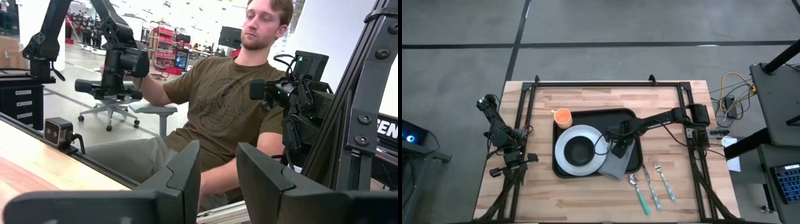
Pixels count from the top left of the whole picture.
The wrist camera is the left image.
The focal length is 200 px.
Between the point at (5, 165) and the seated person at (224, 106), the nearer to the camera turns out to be the point at (5, 165).
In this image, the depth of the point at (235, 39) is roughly 320.8 cm.
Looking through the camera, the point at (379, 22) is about 16.5 cm away.
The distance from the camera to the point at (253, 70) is 62.3 cm.
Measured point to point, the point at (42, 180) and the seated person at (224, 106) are 46.4 cm apart.
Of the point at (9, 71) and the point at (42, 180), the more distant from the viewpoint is the point at (9, 71).
